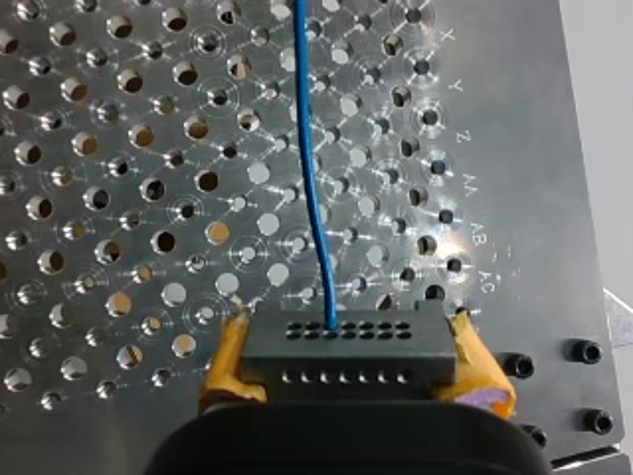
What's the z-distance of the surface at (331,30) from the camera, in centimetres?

23

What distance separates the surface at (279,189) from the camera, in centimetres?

23

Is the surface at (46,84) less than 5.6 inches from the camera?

Nope

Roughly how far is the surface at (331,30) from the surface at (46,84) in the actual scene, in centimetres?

11

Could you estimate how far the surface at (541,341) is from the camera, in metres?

0.24

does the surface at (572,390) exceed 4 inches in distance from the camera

Yep

